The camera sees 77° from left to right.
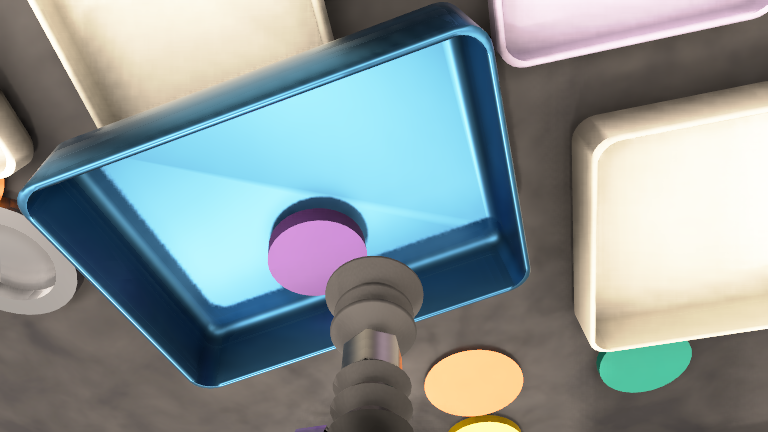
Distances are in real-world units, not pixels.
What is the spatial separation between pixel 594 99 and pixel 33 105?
240mm

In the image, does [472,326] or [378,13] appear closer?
[378,13]

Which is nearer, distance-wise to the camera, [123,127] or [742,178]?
[123,127]

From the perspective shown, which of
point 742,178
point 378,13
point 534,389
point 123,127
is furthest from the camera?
point 534,389

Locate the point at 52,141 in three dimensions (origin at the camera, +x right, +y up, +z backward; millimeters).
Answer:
(-148, 33, -215)

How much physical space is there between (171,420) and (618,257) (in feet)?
0.952

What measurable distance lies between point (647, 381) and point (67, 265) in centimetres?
32.8

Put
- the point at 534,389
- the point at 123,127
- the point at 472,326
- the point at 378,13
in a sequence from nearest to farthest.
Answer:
1. the point at 123,127
2. the point at 378,13
3. the point at 472,326
4. the point at 534,389

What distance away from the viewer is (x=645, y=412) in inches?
12.32

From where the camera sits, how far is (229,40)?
0.190m

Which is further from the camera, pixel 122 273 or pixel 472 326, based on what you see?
pixel 472 326

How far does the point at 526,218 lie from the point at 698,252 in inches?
3.57

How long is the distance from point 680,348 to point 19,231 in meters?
0.358

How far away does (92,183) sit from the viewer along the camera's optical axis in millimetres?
187

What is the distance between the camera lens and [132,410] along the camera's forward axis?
0.310 m

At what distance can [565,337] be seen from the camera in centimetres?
27.8

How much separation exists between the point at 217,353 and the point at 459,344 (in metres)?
0.133

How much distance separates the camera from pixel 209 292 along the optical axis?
9.04 inches

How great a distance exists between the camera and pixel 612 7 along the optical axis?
0.184m

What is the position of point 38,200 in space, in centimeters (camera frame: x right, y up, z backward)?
(-11.6, 0.5, -16.2)

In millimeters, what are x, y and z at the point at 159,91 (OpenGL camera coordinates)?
(-93, 52, -201)

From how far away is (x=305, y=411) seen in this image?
312mm

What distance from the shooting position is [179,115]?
0.517 feet
